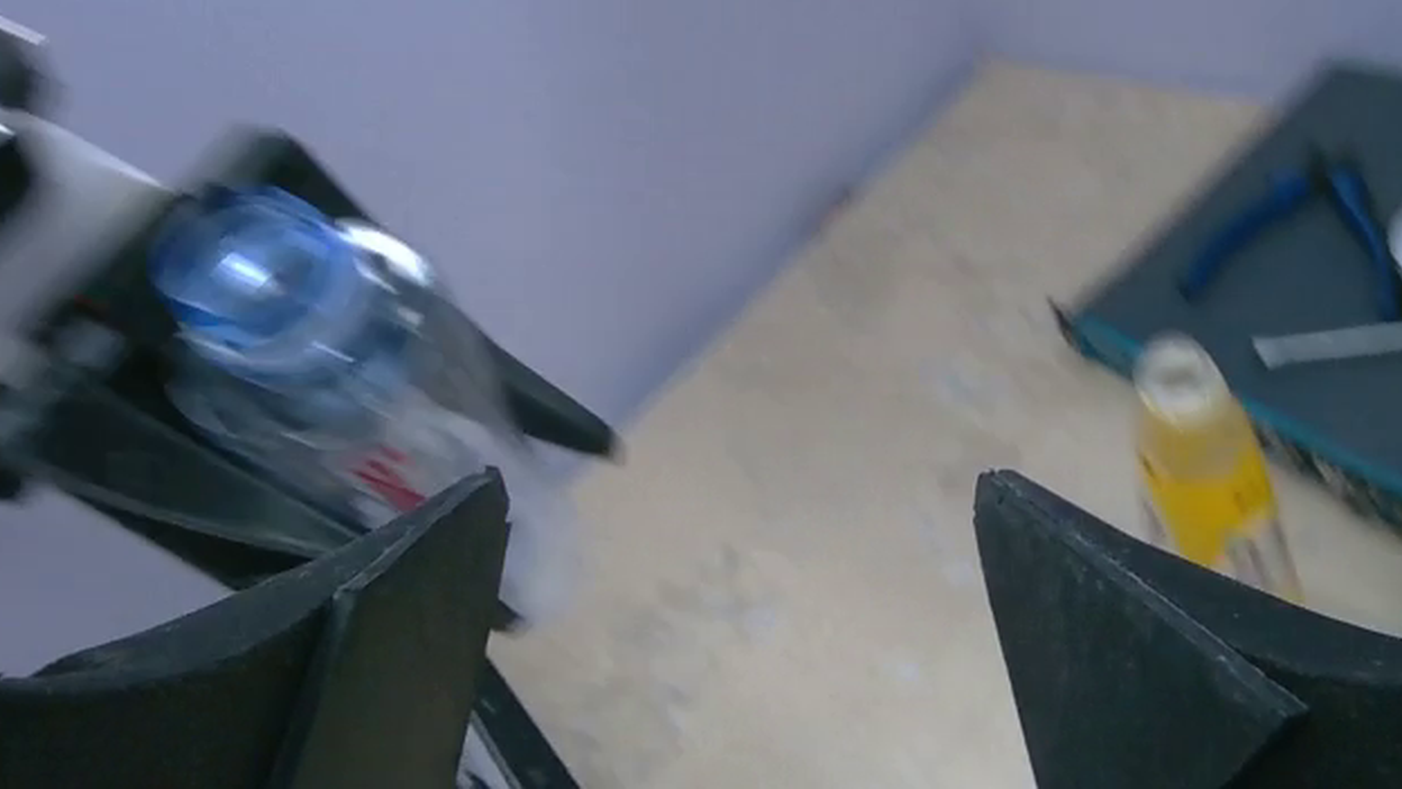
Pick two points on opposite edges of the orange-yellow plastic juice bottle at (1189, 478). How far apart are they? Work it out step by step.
True size ≈ 4.9 cm
Edges: (1144, 491), (1264, 459)
Apparent size = sqrt((1264 - 1144)^2 + (491 - 459)^2) = 124 px
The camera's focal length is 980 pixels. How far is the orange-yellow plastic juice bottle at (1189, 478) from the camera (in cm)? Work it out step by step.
Depth = focal length * true size / apparent size = 980 * 4.9 / 124 = 38.7 cm
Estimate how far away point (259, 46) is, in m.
0.614
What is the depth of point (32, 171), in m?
0.215
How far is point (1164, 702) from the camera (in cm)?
8.2
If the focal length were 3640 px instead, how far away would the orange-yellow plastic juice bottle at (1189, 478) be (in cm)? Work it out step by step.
Depth = focal length * true size / apparent size = 3640 * 4.9 / 124 = 143.8 cm
